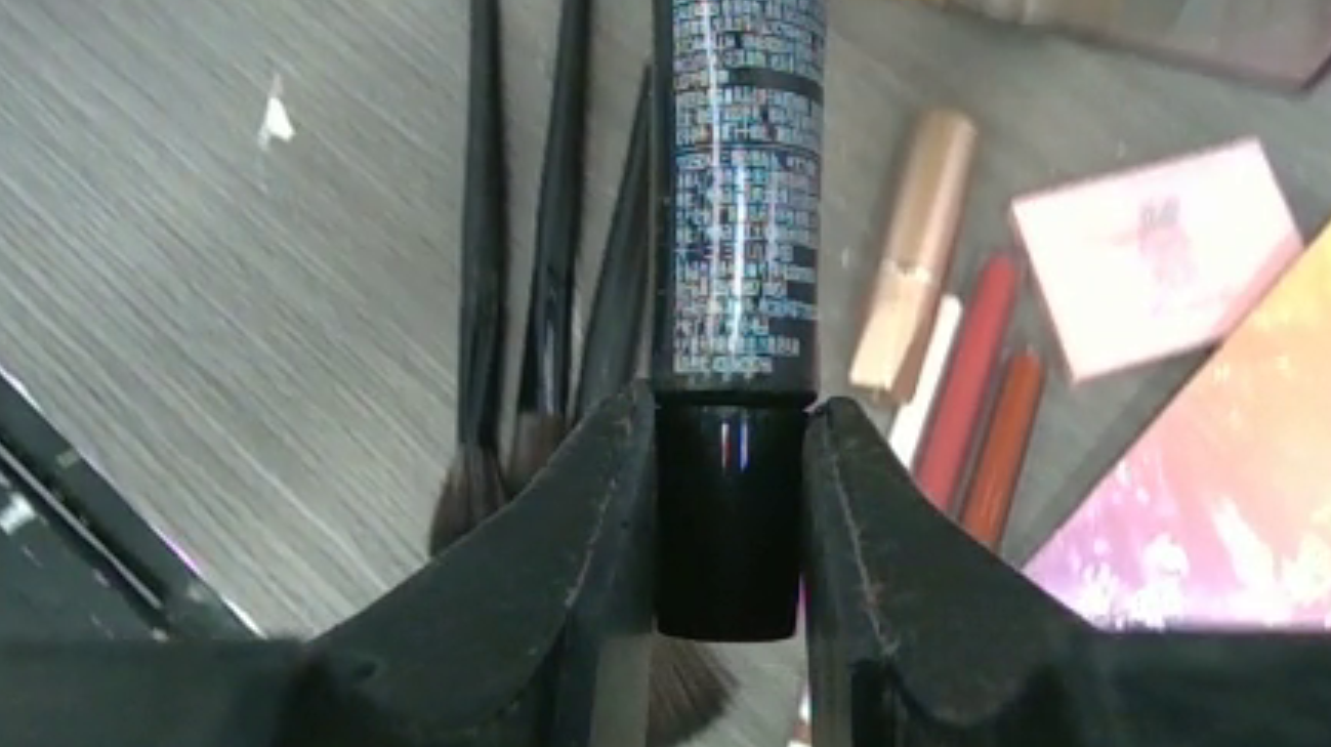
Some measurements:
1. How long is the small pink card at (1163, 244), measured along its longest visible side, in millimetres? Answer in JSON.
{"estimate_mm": 72}
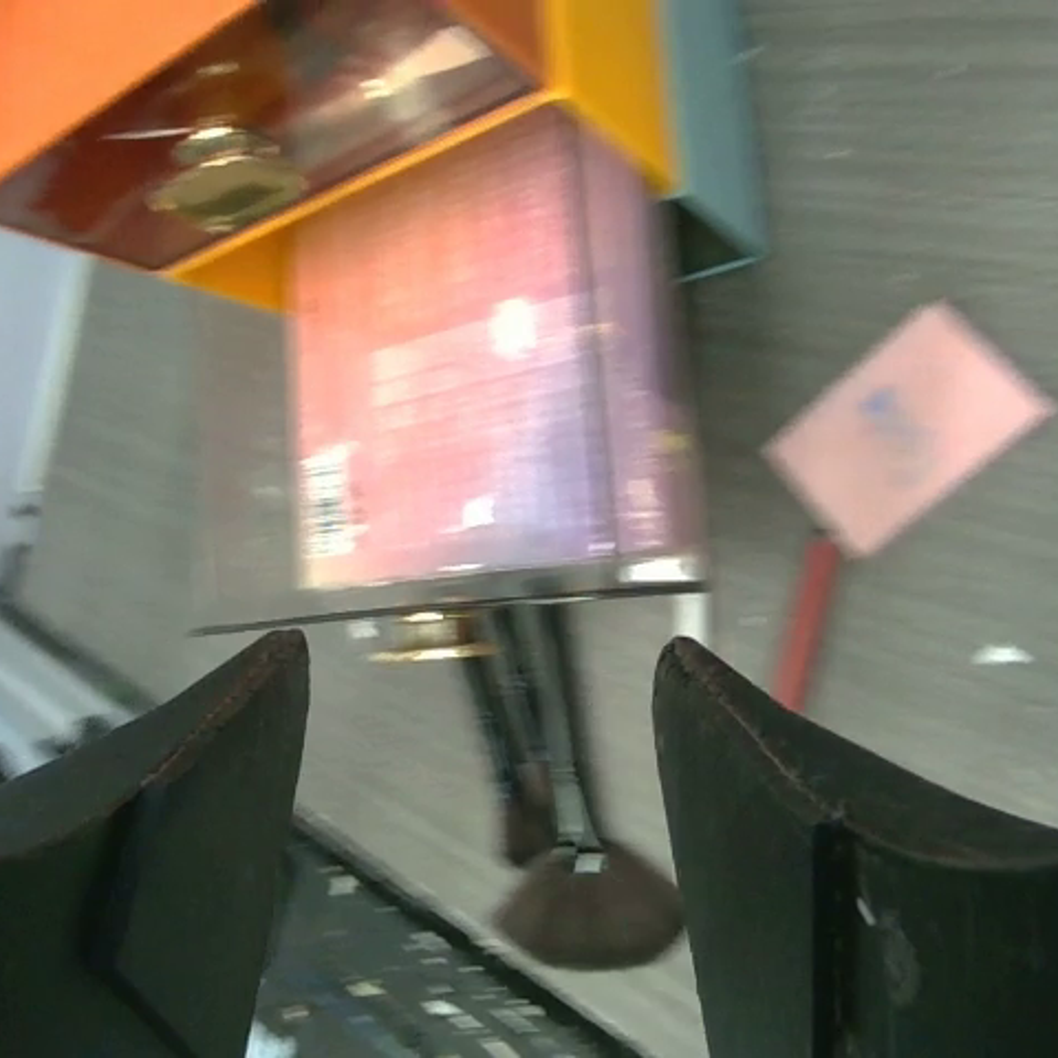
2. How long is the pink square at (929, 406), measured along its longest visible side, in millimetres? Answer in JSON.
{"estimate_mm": 76}
